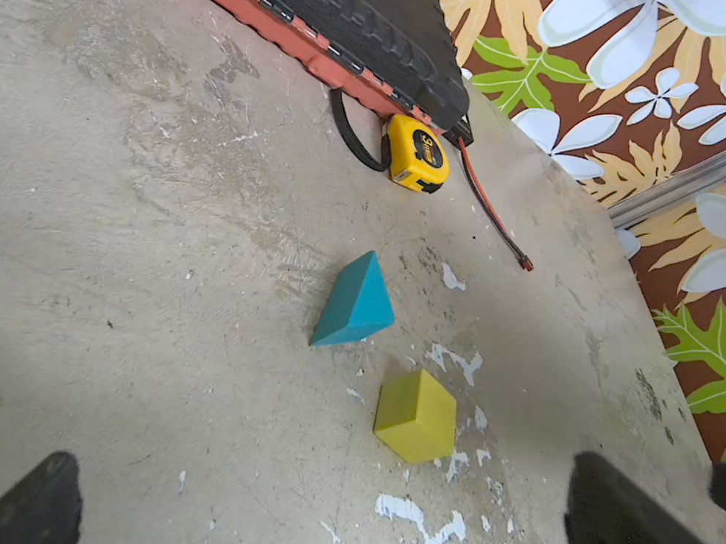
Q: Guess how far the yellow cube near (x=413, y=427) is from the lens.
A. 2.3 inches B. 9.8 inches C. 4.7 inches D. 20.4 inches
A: B. 9.8 inches
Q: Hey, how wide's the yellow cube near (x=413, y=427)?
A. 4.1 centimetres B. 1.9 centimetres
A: A. 4.1 centimetres
